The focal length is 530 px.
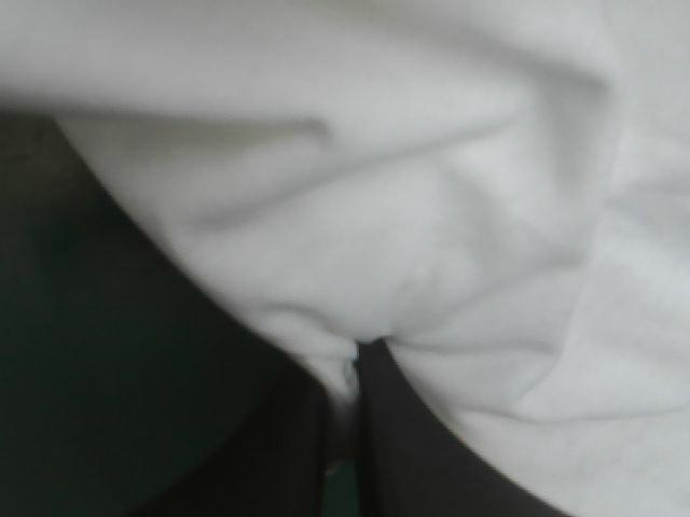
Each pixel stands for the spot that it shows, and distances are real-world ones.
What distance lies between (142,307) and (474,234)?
2.73 inches

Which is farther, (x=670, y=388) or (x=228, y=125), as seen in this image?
(x=670, y=388)

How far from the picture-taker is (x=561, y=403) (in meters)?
0.124

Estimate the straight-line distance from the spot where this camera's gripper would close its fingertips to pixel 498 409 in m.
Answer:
0.035

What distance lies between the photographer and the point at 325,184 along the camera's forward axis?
90 mm

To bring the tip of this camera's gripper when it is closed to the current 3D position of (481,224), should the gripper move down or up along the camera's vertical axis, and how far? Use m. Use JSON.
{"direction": "up", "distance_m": 0.033}

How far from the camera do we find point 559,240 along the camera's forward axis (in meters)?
0.109

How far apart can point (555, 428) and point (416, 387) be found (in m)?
0.040

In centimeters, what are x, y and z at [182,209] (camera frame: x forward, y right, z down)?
(8.6, -2.6, -0.4)

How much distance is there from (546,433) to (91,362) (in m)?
0.105

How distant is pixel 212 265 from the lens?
0.089 metres

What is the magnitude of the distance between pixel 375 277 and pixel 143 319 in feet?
0.166

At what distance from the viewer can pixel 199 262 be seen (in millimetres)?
89

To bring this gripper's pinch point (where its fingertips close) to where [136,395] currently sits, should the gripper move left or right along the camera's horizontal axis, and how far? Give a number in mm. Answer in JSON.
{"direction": "left", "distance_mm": 46}

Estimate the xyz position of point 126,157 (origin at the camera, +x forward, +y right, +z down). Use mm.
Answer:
(85, -34, -12)

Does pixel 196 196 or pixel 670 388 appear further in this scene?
pixel 670 388

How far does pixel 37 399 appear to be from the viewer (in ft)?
0.379

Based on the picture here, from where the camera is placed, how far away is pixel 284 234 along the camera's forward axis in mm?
90

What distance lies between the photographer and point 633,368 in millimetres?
124

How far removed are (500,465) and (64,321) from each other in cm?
10.5

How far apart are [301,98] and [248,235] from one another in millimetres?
24

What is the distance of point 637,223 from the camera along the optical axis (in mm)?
114

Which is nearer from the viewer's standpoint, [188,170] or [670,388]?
[188,170]

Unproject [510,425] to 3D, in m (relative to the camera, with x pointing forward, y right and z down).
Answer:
(0.126, 0.040, 0.046)

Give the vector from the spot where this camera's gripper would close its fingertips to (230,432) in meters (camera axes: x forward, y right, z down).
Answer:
(0.008, -0.028, 0.017)
